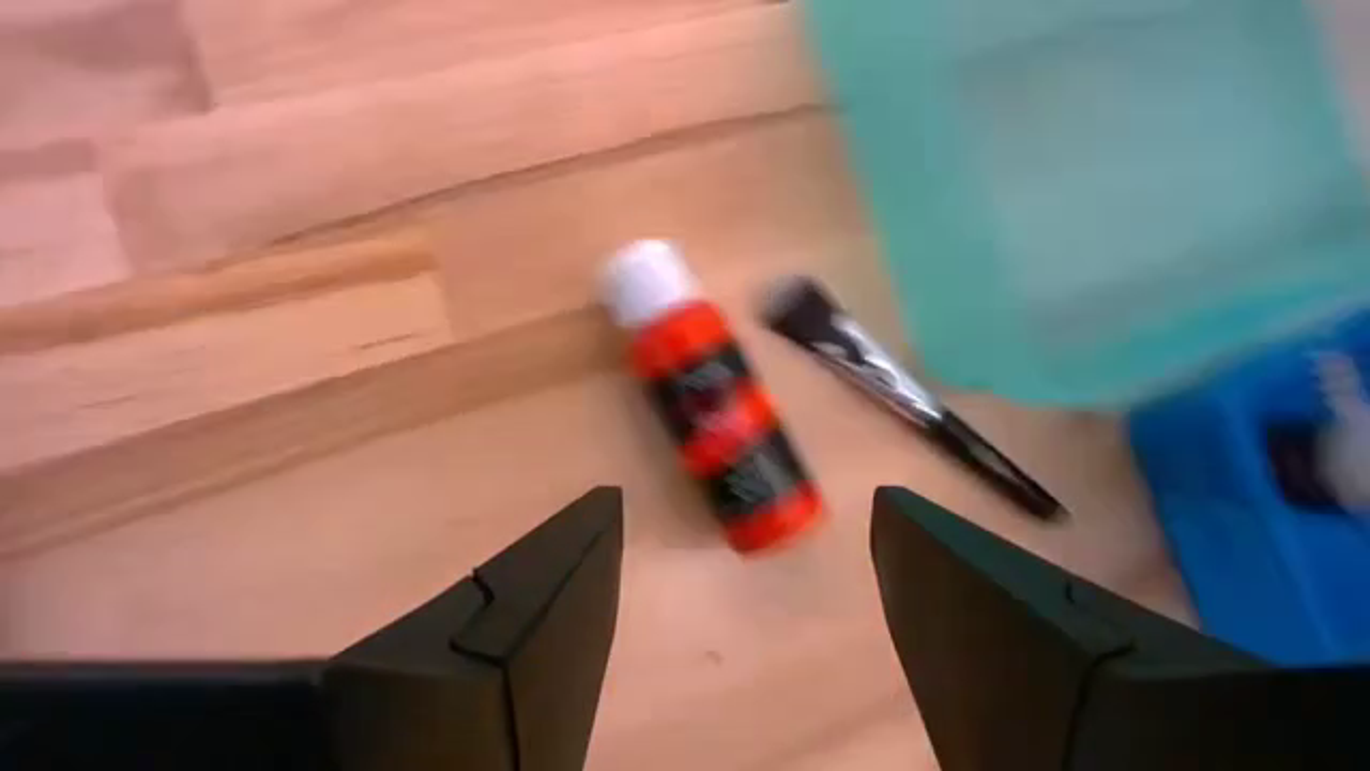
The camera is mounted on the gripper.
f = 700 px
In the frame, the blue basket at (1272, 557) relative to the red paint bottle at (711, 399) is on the right.
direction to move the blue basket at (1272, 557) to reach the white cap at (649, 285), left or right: left
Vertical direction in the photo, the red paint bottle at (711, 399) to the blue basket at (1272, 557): down.
